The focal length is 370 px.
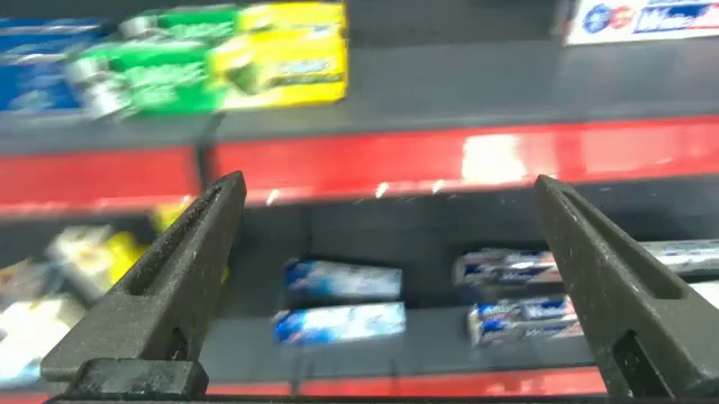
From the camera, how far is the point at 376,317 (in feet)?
1.98

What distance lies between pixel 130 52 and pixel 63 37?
0.11 m

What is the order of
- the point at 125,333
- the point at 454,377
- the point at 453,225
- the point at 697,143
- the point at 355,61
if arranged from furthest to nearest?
1. the point at 453,225
2. the point at 454,377
3. the point at 355,61
4. the point at 697,143
5. the point at 125,333

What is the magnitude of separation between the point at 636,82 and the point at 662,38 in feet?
0.36

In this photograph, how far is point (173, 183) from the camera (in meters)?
0.29

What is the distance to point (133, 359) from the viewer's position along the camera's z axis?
0.07 metres

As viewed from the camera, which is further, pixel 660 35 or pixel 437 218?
pixel 437 218

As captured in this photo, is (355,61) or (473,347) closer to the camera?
(355,61)

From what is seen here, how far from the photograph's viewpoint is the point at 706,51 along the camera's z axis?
12.09 inches

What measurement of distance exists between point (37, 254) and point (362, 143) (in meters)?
0.88

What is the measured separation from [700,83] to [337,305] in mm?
558

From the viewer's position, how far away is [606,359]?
8.7cm

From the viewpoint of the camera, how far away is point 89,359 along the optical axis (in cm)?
6.4

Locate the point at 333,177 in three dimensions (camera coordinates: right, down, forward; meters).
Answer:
(-0.018, -0.022, 0.275)

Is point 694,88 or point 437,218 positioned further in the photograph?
point 437,218

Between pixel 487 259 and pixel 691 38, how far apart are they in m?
0.41

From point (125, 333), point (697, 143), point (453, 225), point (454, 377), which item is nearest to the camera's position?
point (125, 333)

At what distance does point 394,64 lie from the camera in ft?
1.15

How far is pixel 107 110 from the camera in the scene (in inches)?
12.31

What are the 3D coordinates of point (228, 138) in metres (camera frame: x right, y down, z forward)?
(-0.096, -0.051, 0.273)

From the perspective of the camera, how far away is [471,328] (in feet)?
1.95

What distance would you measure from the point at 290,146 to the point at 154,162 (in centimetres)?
10.9

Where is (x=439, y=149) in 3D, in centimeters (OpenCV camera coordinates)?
(5.9, -4.1, 26.3)
